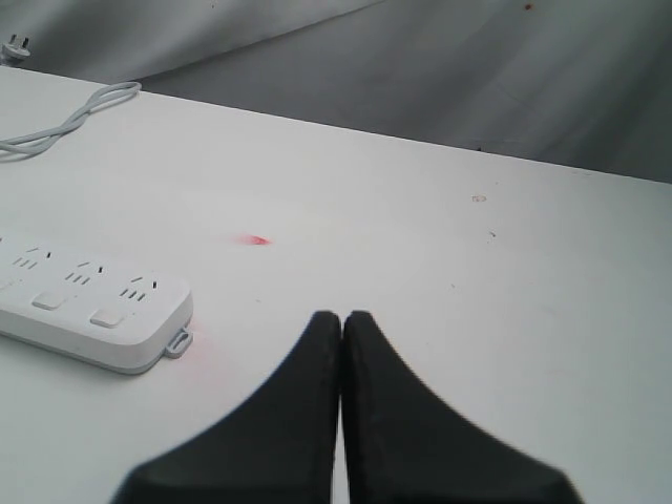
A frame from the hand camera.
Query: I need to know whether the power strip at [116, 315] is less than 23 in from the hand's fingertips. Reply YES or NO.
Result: YES.
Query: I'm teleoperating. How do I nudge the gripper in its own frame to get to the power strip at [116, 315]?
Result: Left 5.3 in, then down 3.5 in, then forward 7.2 in.
